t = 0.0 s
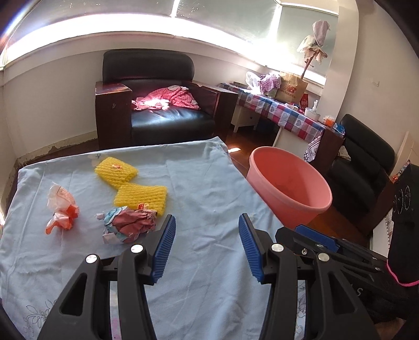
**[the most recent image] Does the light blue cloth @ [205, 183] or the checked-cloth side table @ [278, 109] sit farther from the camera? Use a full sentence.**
Checking the light blue cloth @ [205, 183] against the checked-cloth side table @ [278, 109], the farther from the camera turns out to be the checked-cloth side table.

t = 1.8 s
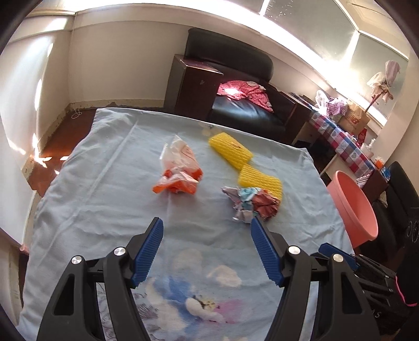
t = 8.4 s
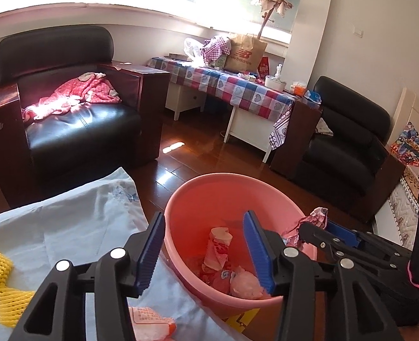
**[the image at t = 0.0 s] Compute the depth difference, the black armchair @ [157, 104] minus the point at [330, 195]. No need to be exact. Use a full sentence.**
How much farther the black armchair @ [157, 104] is than the point at [330, 195] from the camera: 67 centimetres.

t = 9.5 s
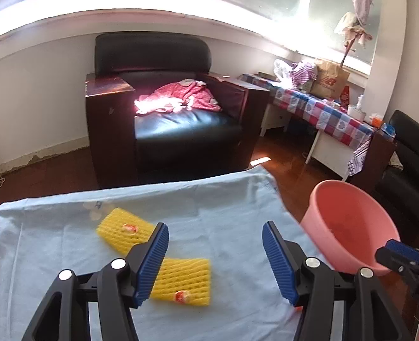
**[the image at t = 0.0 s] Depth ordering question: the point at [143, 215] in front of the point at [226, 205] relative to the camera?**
yep

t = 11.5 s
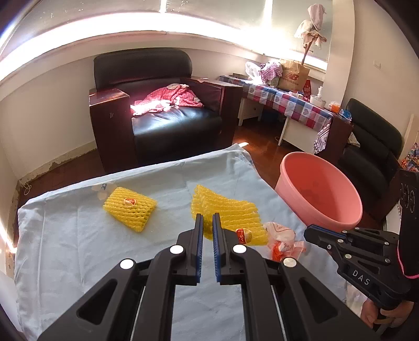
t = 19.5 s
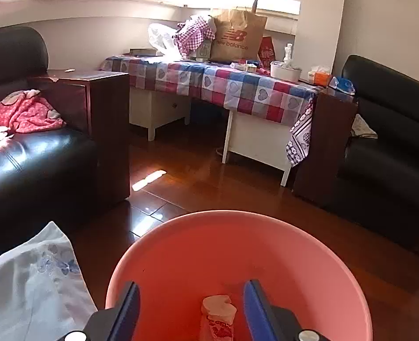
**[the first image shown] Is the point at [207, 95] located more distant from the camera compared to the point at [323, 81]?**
nope

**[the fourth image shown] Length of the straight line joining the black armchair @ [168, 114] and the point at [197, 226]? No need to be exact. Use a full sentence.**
The segment joining the black armchair @ [168, 114] and the point at [197, 226] has a length of 77 centimetres.

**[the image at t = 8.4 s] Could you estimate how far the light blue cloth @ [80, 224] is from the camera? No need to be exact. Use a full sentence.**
The estimated depth of the light blue cloth @ [80, 224] from the camera is 22 centimetres.

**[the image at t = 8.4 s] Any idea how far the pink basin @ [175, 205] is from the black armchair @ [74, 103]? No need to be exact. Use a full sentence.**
distance from the pink basin @ [175, 205] to the black armchair @ [74, 103] is roughly 89 centimetres

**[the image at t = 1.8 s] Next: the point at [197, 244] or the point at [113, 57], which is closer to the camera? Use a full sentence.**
From the camera's viewpoint, the closer of the point at [197, 244] and the point at [113, 57] is the point at [197, 244].

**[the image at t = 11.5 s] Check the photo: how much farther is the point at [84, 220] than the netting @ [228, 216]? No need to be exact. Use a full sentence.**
The depth gap between the netting @ [228, 216] and the farther point at [84, 220] is 5 centimetres.

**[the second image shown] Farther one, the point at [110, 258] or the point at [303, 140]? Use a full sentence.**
Of the point at [110, 258] and the point at [303, 140], the more distant from the viewpoint is the point at [303, 140].

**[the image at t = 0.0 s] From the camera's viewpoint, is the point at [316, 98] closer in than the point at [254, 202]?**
nope

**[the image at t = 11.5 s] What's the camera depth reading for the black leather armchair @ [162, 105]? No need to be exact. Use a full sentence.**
The z-distance from the camera to the black leather armchair @ [162, 105] is 93 centimetres.

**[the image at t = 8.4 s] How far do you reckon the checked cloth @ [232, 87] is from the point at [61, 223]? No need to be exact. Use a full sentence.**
Measured in 3D, the distance from the checked cloth @ [232, 87] to the point at [61, 223] is 132 centimetres.

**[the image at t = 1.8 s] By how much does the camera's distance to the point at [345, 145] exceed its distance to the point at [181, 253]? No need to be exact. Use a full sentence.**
The additional distance from the camera to the point at [345, 145], beyond the point at [181, 253], is 90 centimetres.

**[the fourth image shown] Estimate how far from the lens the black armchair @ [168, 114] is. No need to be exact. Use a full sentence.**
The distance between the lens and the black armchair @ [168, 114] is 93 centimetres.

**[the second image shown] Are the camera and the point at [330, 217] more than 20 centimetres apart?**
yep

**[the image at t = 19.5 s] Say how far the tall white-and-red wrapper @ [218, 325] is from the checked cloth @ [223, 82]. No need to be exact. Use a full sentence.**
Going straight from the tall white-and-red wrapper @ [218, 325] to the checked cloth @ [223, 82] covers 119 centimetres.

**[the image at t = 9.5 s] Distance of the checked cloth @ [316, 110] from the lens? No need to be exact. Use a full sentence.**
Looking through the camera, the checked cloth @ [316, 110] is about 125 centimetres away.

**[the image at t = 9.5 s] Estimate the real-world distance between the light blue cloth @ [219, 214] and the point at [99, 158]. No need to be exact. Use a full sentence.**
The estimated distance from the point at [99, 158] to the light blue cloth @ [219, 214] is 58 centimetres.

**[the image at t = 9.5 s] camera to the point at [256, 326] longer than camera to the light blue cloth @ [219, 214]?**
nope

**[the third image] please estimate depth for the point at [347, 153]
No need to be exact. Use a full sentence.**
Looking through the camera, the point at [347, 153] is about 107 centimetres away.

